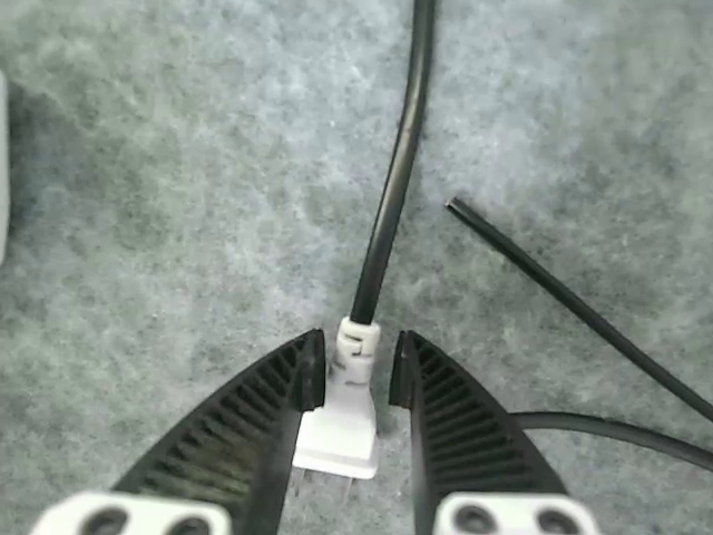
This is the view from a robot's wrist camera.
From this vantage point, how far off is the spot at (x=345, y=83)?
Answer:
12.6 centimetres.
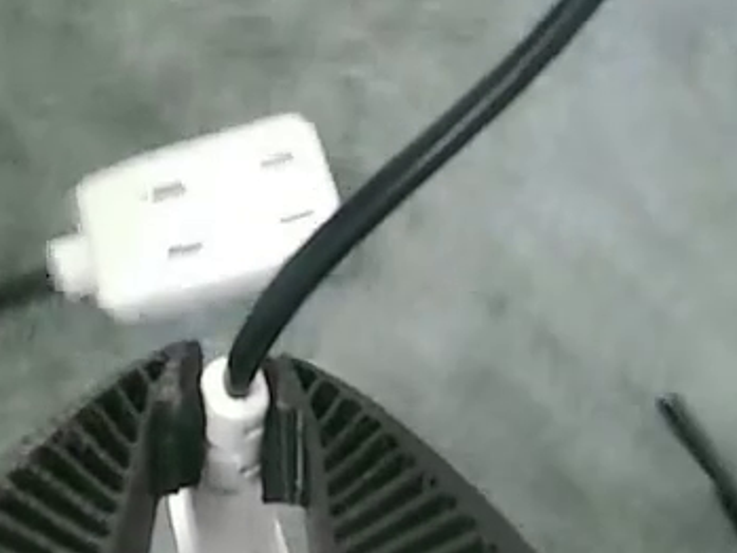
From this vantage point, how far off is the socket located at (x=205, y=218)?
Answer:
18.9 centimetres.
